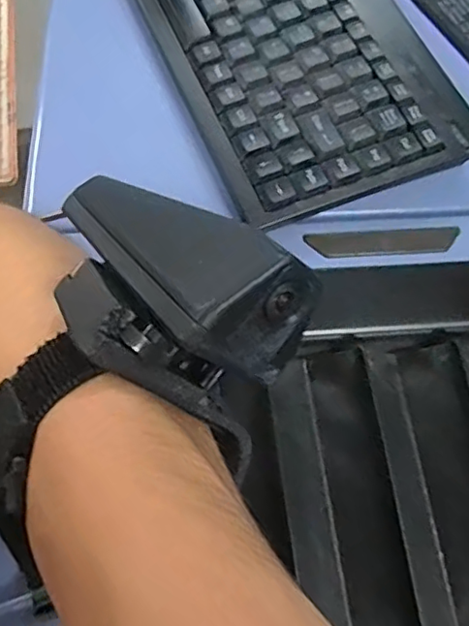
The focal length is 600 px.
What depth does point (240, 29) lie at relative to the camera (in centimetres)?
35.3

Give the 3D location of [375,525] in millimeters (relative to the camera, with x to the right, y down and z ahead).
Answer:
(66, 100, 297)

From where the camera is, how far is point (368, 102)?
13.38 inches

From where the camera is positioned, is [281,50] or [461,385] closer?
[461,385]

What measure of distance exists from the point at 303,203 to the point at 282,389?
9.8 cm

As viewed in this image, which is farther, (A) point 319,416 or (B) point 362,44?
(B) point 362,44

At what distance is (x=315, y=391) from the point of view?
321mm

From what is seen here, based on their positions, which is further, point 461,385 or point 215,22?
point 215,22

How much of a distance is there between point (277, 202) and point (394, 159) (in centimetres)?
6.9

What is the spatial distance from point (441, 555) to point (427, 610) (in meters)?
0.026

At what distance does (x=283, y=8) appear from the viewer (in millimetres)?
359

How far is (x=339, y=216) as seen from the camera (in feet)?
1.108

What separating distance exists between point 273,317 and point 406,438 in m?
0.216

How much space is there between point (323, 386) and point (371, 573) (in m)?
0.088

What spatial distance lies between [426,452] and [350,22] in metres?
0.249

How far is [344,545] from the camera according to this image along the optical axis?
0.296 m

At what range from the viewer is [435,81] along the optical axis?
350 millimetres

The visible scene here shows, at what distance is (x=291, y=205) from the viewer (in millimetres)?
319

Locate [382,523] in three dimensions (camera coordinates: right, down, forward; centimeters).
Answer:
(6.9, 9.9, 29.6)

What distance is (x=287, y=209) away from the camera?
0.319 m

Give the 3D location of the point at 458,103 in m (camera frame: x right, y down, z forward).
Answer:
(0.126, -0.119, 0.346)
